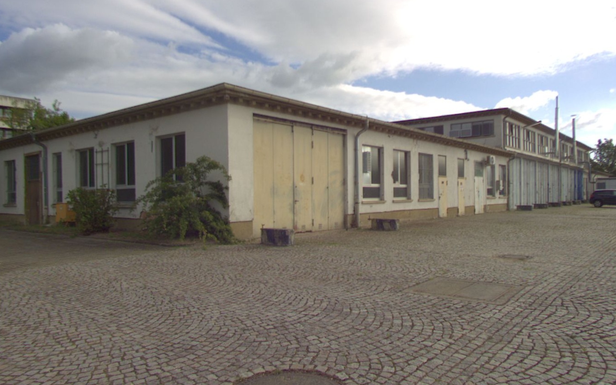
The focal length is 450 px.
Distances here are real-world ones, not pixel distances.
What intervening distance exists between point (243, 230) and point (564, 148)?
49.4 metres

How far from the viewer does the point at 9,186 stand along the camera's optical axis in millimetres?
24602

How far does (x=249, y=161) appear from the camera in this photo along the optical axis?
1338cm

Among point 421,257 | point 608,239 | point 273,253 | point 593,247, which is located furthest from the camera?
point 608,239

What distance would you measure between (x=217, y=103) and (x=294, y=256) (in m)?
5.15

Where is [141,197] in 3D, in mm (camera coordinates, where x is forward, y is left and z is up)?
(12786, 4641, -124)

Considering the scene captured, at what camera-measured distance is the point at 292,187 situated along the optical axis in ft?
49.4

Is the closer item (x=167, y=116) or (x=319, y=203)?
(x=167, y=116)

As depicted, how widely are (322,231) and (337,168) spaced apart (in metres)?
2.44

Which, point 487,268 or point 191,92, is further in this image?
point 191,92

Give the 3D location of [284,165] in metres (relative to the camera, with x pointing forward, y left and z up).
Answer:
(14.76, 0.76, 0.86)

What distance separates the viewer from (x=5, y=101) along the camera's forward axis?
223 ft

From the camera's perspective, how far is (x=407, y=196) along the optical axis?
21241mm

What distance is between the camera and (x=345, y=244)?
12.5 meters

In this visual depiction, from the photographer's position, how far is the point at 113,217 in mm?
16745

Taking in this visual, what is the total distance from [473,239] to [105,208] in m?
11.9

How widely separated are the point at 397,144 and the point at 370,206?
349cm

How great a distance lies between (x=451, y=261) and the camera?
9.24 meters

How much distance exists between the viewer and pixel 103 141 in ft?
56.8

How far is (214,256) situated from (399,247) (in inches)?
191

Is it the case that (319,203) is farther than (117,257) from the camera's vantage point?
Yes

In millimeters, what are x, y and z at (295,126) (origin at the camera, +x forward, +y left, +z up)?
(15297, 403, 2148)

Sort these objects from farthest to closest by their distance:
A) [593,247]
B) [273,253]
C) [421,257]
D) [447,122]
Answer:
[447,122], [593,247], [273,253], [421,257]
